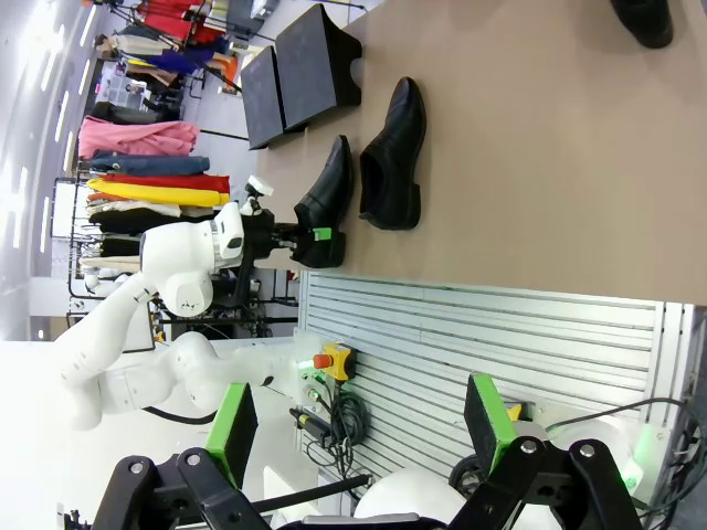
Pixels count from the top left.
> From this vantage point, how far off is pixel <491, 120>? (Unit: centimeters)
About 54.2 centimeters
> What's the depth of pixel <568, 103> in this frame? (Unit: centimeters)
About 44.1 centimeters
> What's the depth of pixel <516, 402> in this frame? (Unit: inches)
About 25.4 inches
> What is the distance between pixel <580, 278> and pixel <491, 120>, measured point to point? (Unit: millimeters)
About 264 millimeters
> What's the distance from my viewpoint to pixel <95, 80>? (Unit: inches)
About 166.2 inches
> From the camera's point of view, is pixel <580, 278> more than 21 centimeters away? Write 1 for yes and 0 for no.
1
